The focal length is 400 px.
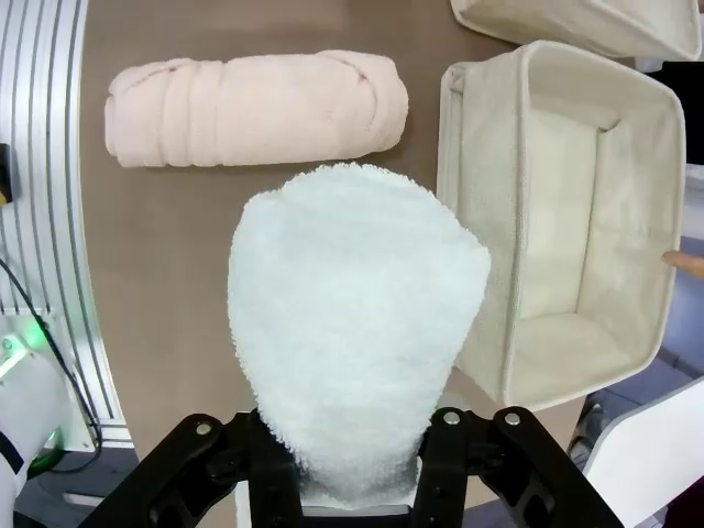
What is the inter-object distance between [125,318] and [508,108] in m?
0.35

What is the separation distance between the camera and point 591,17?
8.44 inches

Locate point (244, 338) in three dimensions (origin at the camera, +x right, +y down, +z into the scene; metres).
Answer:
(-0.029, 0.018, 0.102)

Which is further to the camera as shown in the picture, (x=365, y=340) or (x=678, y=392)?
(x=678, y=392)

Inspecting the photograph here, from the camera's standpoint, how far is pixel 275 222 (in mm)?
98

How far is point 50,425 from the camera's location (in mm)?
400

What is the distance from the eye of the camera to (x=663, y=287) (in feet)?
1.06

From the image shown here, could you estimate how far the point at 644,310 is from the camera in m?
0.35

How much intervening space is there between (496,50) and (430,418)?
35.5cm

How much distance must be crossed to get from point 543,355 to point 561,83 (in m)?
0.26

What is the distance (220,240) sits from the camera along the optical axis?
1.046 ft

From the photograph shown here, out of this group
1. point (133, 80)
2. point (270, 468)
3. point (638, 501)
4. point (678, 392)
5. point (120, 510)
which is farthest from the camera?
point (638, 501)

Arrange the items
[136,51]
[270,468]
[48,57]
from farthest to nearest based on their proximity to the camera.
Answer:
[48,57]
[136,51]
[270,468]

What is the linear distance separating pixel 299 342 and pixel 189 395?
0.31 m

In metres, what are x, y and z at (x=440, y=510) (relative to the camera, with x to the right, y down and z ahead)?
(0.020, 0.054, 0.077)

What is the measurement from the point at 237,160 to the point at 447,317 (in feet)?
0.71

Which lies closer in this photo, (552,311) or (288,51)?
(288,51)

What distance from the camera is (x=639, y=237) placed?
0.36m

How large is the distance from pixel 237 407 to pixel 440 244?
335 mm

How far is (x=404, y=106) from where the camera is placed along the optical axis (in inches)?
10.36

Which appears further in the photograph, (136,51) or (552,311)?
(552,311)

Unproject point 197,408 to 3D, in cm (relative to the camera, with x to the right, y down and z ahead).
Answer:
(-15.3, 13.5, 35.6)

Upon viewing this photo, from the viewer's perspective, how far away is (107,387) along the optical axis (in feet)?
1.54
